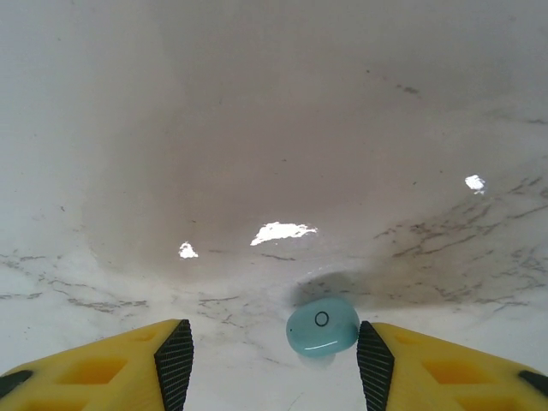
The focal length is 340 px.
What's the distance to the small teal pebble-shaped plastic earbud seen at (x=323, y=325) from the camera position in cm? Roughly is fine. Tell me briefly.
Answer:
Depth: 9 cm.
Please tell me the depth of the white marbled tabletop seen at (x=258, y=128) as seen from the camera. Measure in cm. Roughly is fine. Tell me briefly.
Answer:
Around 8 cm.
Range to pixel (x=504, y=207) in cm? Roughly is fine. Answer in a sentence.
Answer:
Pixel (x=504, y=207) sits about 8 cm away.
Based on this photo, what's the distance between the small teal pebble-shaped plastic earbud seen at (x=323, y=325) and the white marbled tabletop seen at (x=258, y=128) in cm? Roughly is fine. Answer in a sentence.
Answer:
It's about 6 cm.
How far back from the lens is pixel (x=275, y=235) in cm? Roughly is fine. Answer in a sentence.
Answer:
Pixel (x=275, y=235) sits about 9 cm away.
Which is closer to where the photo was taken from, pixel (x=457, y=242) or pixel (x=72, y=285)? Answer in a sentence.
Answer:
Pixel (x=457, y=242) is nearer.
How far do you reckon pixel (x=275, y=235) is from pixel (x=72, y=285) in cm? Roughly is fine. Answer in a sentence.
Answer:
I get 7 cm.
